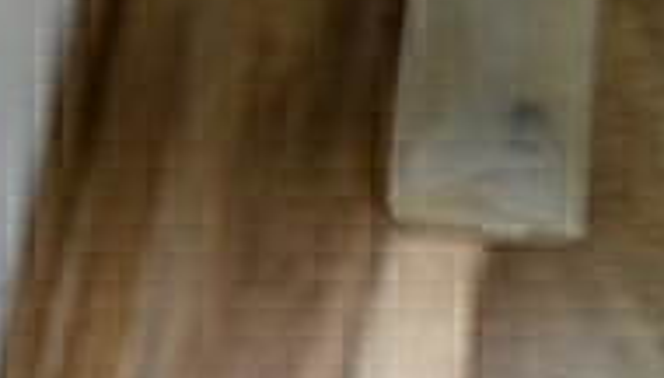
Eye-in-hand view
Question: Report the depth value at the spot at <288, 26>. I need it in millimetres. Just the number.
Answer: 216

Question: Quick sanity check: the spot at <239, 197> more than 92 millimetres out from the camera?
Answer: yep

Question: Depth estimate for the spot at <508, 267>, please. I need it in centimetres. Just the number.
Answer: 20.5

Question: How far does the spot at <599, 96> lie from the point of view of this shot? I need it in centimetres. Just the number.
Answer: 20.6

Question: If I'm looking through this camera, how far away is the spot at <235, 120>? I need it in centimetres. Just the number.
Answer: 21.6

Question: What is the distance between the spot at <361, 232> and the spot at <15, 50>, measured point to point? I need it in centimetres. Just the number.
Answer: 9.1

